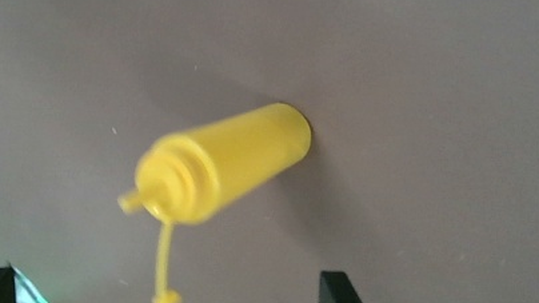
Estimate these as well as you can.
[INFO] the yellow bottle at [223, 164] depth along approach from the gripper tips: 0.109m
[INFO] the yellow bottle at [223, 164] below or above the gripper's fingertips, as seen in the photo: above
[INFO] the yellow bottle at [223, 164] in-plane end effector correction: 0.021m right, 0.010m up
